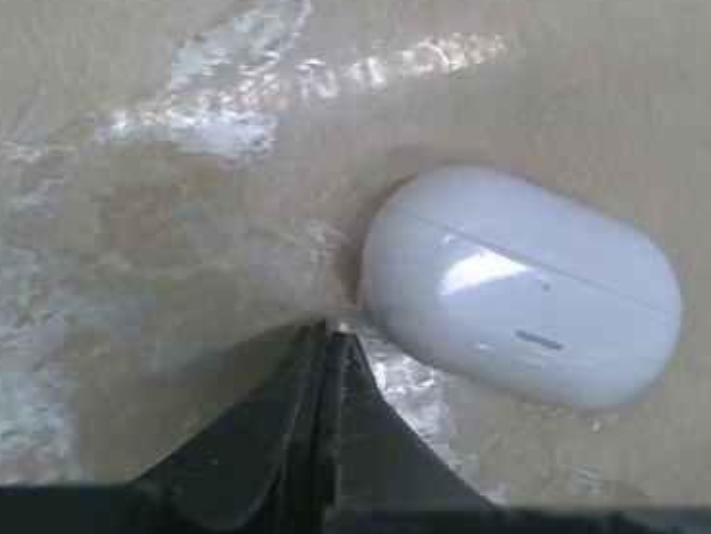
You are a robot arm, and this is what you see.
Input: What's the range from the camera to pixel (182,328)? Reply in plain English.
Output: From the viewpoint of this photo, pixel (182,328) is 14.7 cm away.
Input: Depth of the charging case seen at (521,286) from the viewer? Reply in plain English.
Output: From the viewpoint of this photo, the charging case seen at (521,286) is 13.7 cm away.
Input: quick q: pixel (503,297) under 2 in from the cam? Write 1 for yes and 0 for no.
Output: 0
